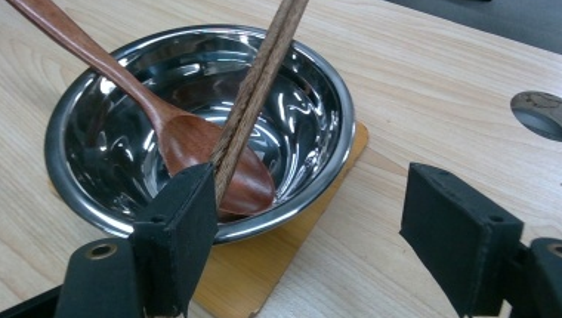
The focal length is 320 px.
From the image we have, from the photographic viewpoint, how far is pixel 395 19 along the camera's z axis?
29.1 centimetres

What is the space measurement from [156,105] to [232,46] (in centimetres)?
5.9

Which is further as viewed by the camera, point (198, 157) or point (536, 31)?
point (536, 31)

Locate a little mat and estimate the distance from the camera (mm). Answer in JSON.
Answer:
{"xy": [266, 269], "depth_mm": 148}

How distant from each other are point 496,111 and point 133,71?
0.768 feet

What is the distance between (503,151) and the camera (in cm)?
20.0

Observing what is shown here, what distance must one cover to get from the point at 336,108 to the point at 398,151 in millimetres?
69

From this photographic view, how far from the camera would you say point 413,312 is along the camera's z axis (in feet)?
0.47

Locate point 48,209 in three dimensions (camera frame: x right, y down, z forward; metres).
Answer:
(-0.124, 0.027, 0.170)

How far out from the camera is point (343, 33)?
0.28 metres

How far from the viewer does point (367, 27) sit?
11.11 inches

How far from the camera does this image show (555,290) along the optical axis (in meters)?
0.05

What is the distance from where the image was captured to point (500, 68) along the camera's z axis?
9.89 inches

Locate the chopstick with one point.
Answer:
(256, 90)

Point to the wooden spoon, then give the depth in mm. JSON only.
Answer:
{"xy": [194, 139], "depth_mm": 160}

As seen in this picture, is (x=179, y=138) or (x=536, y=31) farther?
(x=536, y=31)

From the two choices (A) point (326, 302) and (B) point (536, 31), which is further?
(B) point (536, 31)

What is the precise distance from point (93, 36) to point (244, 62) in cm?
16.1

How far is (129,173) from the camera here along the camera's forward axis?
0.15 m

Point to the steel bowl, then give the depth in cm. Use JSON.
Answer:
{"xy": [318, 98], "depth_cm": 16.5}

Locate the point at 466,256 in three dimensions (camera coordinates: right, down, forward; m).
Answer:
(0.042, 0.022, 0.071)
